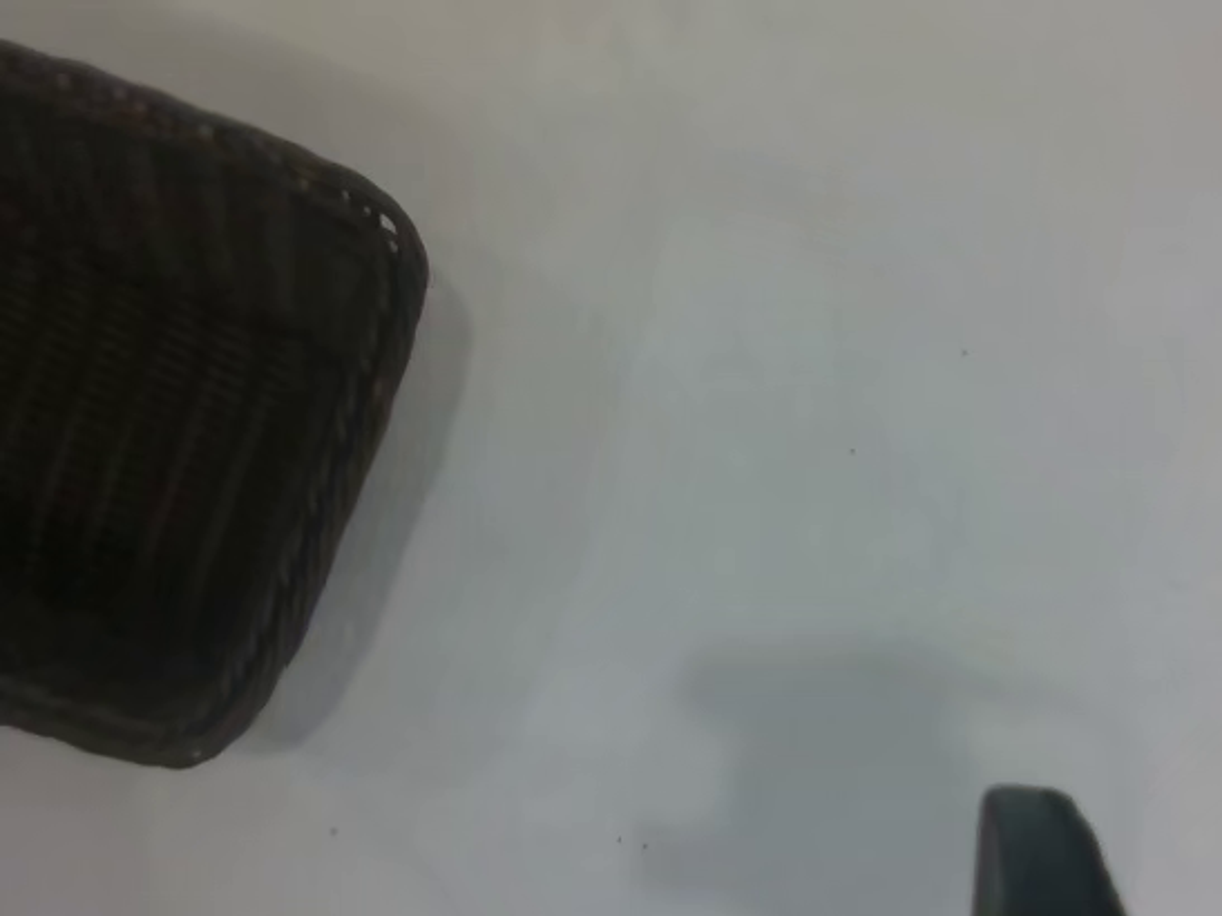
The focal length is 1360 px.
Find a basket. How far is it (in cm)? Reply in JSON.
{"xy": [215, 289], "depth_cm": 50.2}
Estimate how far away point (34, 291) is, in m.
0.509
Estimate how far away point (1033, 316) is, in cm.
54.7
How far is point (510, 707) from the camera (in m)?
0.517
